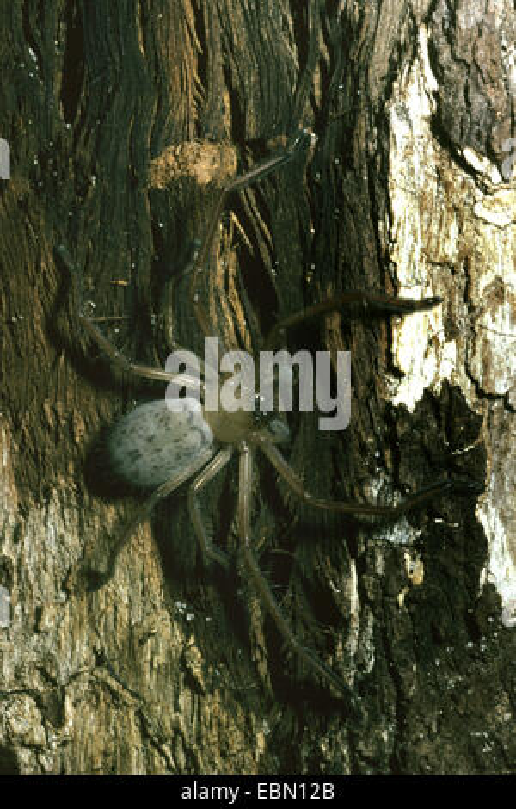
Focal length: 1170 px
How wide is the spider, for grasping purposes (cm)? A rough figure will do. 7 cm
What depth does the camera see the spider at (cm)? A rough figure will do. 22 cm
